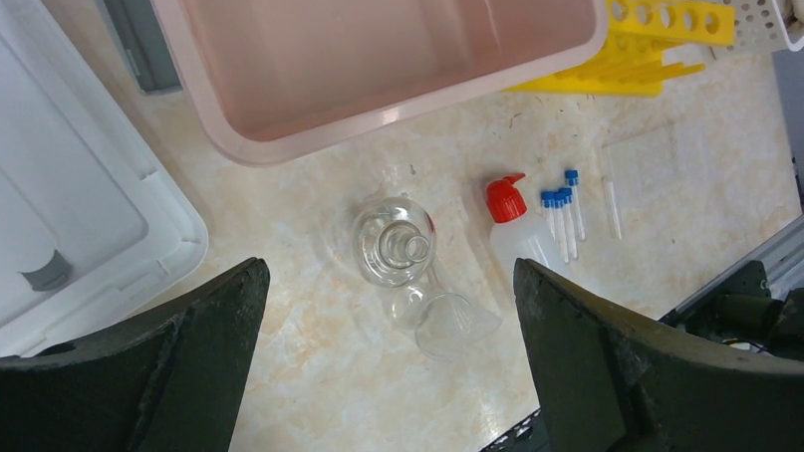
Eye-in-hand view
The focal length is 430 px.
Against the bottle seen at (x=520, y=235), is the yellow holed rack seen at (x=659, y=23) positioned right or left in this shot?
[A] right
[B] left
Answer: A
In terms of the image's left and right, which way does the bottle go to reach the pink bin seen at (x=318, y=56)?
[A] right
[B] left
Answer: B
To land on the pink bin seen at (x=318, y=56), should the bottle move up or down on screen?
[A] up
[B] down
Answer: A
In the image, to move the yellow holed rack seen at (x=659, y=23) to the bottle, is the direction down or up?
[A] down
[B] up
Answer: A
